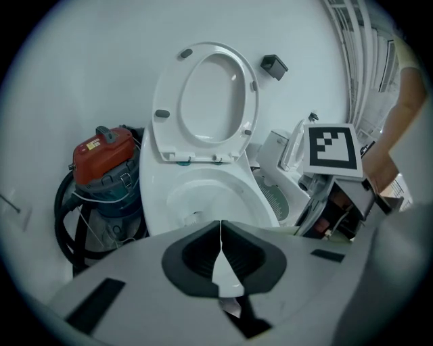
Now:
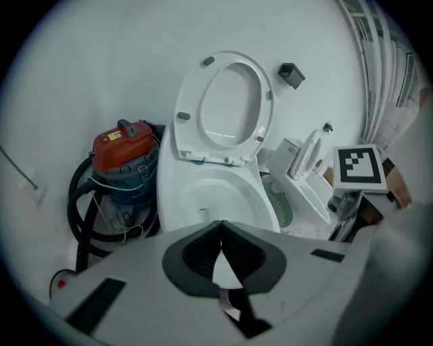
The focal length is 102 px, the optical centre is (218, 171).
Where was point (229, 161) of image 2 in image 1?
[217, 159]
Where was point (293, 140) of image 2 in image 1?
[281, 132]
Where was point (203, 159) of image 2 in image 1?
[189, 159]
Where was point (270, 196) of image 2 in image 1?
[263, 191]
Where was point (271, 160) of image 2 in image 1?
[260, 154]
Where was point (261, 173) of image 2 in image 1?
[252, 168]
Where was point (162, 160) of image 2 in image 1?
[143, 165]
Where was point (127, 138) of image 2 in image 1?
[106, 145]
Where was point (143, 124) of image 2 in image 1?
[123, 129]
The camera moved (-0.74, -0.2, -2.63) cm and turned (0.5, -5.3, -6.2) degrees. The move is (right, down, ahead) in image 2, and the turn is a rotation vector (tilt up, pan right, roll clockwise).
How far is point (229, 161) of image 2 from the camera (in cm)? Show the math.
In image 1: (217, 159)
Lens distortion: small
Corrected for the turn = (217, 159) rotated by (-0.5, 5.3, 6.2) degrees = (228, 160)
Parallax in x = 228 − 229 = -1 px, too small to triangulate
Depth by eye ≈ 42.1 cm
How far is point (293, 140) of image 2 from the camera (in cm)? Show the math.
In image 1: (281, 132)
Lens distortion: too large to triangulate
Depth by eye ≈ 68.9 cm
